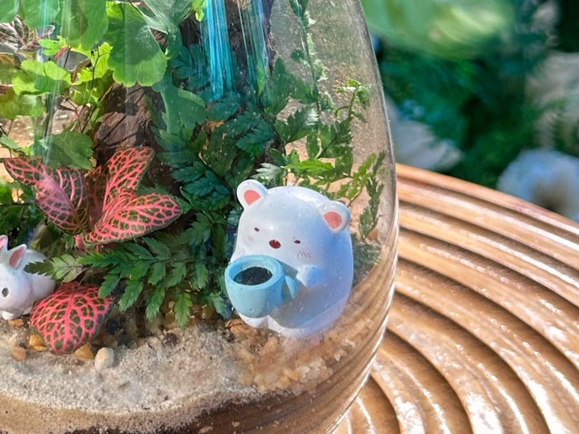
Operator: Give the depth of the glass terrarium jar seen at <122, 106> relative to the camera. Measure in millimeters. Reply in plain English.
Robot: Looks like 504 mm.
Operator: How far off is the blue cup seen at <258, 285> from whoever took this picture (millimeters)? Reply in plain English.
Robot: The camera is 492 mm from the blue cup seen at <258, 285>.
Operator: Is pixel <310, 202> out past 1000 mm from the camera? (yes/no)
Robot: no
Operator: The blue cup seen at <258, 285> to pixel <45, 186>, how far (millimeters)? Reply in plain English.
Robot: Best guess: 67 mm.
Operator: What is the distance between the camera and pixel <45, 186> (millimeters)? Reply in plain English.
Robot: Roughly 506 mm.
